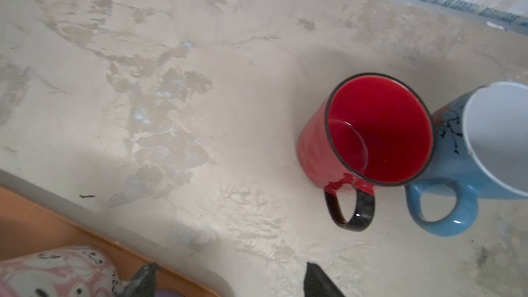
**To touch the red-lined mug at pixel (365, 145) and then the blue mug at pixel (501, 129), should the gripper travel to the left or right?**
right

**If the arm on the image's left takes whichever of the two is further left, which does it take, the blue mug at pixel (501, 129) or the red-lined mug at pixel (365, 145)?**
the red-lined mug

